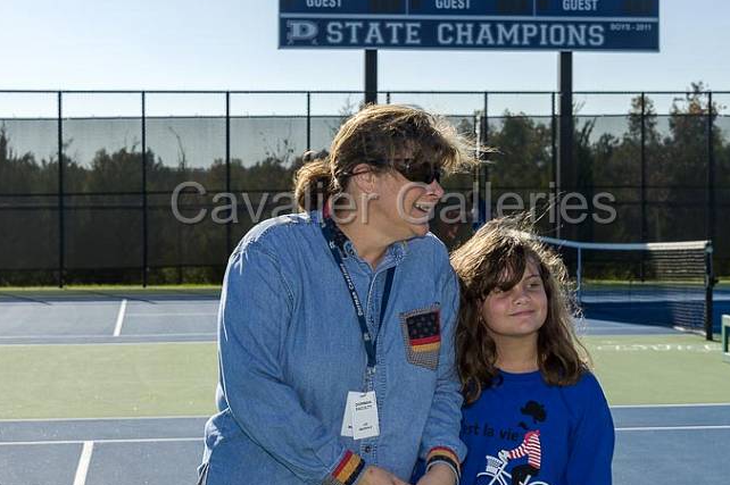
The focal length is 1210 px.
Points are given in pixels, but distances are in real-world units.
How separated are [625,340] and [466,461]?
484 inches

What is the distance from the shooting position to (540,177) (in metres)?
24.5

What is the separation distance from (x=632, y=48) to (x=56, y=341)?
33.3 ft

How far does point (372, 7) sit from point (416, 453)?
16700mm

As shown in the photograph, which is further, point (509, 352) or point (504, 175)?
point (504, 175)

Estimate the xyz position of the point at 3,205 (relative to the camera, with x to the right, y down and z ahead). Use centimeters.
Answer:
(-696, -73, 2353)

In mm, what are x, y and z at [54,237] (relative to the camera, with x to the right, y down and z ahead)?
(-5999, -91, 23552)

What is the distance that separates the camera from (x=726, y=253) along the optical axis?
2447cm

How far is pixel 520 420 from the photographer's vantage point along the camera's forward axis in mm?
3106

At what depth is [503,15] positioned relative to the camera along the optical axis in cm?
1919

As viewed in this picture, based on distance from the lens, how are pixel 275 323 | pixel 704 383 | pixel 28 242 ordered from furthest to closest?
pixel 28 242, pixel 704 383, pixel 275 323

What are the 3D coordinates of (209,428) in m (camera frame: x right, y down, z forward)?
(-0.36, 0.43, 2.81)

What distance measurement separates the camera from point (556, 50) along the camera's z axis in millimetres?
19423

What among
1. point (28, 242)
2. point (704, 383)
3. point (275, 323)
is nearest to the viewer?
point (275, 323)

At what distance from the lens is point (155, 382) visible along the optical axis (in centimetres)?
1170

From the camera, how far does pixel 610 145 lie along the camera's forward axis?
79.7 ft

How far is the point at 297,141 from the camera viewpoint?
24084 millimetres

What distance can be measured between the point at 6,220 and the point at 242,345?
863 inches

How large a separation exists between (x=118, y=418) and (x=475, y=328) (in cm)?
705

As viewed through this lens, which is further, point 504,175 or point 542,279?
point 504,175

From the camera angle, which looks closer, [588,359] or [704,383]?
[588,359]

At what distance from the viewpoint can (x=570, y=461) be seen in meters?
3.05

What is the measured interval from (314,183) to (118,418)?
732 centimetres
